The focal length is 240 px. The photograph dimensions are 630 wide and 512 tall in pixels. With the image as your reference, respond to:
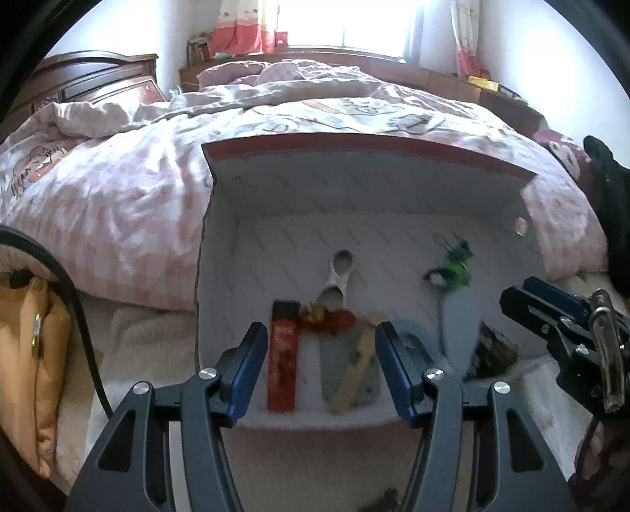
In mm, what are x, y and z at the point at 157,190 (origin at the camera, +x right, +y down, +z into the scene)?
(-170, -77, 203)

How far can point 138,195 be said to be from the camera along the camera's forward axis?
0.194 metres

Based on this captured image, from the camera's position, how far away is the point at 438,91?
165.4 cm

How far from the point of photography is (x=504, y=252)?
0.206 metres

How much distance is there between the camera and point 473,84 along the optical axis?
1.394 metres

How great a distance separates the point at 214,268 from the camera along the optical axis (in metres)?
0.156

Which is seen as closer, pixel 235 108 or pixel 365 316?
pixel 365 316

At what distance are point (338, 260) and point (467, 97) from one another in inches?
96.04

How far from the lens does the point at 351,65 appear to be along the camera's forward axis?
5.120 ft

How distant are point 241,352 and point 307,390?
9.1 centimetres

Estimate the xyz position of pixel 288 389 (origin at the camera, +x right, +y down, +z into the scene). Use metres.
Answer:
(-0.022, 0.086, 0.151)

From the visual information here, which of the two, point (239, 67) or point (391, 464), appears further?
point (239, 67)

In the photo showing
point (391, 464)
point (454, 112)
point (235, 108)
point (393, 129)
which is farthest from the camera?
point (454, 112)

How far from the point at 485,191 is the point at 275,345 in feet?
0.731

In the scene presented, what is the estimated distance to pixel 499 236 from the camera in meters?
0.212

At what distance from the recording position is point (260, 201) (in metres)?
0.187

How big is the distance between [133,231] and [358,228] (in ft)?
0.705

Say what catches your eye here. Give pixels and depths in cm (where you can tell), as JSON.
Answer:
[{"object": "yellow bag", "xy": [36, 355]}, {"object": "metal clamp", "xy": [339, 272], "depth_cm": 18.7}, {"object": "red-rimmed cardboard box", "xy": [354, 144], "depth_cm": 13.7}, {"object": "red lighter", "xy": [282, 362], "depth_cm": 15.6}]
